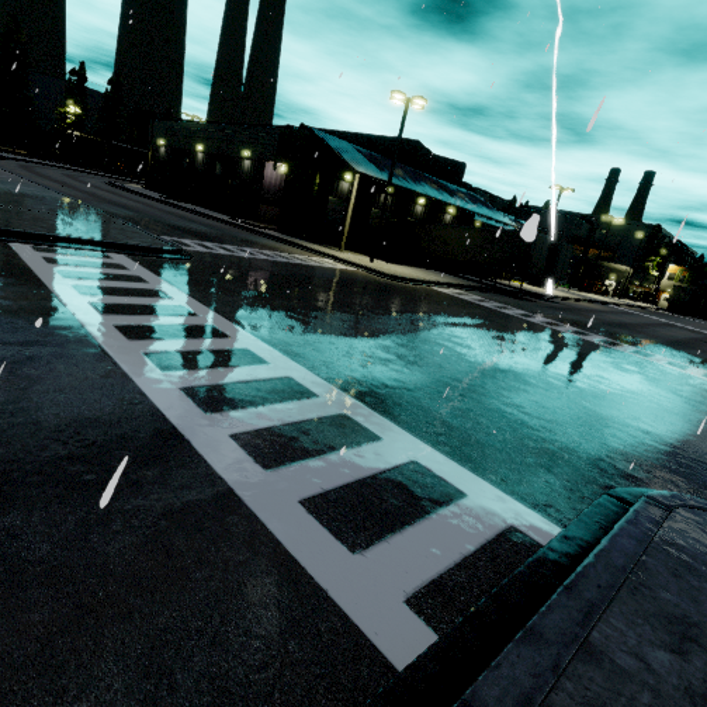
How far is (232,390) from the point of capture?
6.65 meters

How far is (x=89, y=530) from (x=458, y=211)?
163 feet

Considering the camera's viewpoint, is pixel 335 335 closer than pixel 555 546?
No

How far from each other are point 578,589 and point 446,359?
7.58 m

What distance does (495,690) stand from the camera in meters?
2.68

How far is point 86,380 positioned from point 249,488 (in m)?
2.99

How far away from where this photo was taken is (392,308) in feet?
53.0

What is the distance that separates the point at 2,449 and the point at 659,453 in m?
9.58

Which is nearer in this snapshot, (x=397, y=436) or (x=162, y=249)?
(x=397, y=436)

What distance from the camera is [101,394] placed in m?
5.72

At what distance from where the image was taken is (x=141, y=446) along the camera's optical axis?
484 centimetres

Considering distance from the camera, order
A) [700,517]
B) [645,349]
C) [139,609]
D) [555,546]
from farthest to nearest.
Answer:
[645,349], [700,517], [555,546], [139,609]

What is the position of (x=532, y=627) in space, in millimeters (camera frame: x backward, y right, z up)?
(-3186, 1286, -1965)

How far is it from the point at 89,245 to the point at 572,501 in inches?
584

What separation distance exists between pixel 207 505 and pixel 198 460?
747 mm

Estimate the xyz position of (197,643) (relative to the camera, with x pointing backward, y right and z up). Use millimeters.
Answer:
(-2921, -983, -1837)

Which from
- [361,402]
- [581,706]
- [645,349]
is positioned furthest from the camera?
[645,349]

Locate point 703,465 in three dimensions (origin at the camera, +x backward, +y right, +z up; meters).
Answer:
(-7.81, 6.30, -2.02)

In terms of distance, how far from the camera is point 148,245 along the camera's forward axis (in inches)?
613

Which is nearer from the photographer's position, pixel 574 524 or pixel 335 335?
pixel 574 524

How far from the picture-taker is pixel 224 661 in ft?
9.32

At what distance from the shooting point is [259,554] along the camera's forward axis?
12.2ft

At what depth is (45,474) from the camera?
4.13 meters
